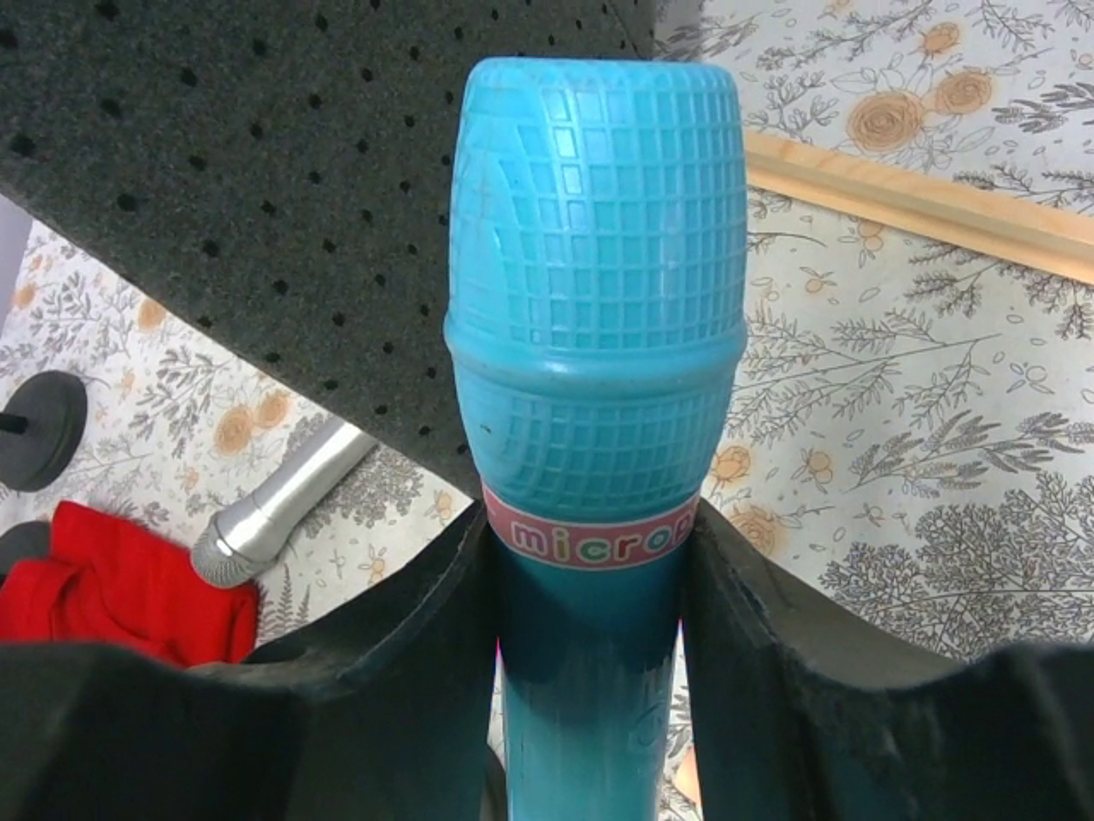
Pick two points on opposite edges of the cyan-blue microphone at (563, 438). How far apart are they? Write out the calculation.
Actual span ≈ 3.8 cm
Edge pixels: (467, 438), (720, 438)
Span in pixels = 720 - 467 = 253 px
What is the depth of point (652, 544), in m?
0.114
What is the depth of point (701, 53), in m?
0.475
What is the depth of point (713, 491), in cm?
39.1
